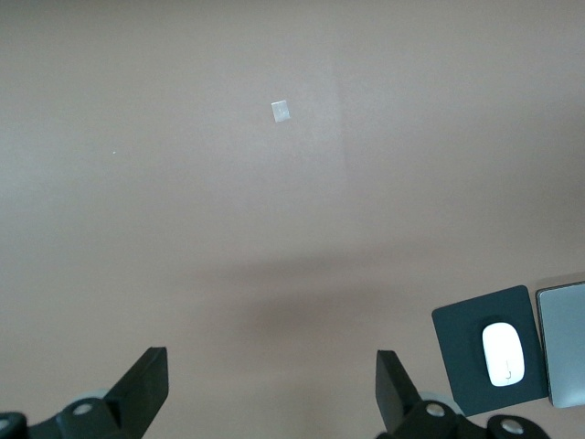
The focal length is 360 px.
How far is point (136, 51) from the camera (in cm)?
55.1
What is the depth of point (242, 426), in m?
0.631
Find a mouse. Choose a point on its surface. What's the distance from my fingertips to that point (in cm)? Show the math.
Where the fingertips would meet: pixel (273, 357), depth ≈ 16.4 cm
Mouse: pixel (503, 347), depth ≈ 57.4 cm
Ahead = object depth − fingertip depth = 57.4 − 16.4 = 41.0 cm
Right of the fingertips ≈ 35.0 cm
Down from the fingertips ≈ 14.0 cm
Straight-line distance = √(ahead² + right² + down²) = √(41.0² + 35.0² + 14.0²) = 55.7 cm
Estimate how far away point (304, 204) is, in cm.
57.6
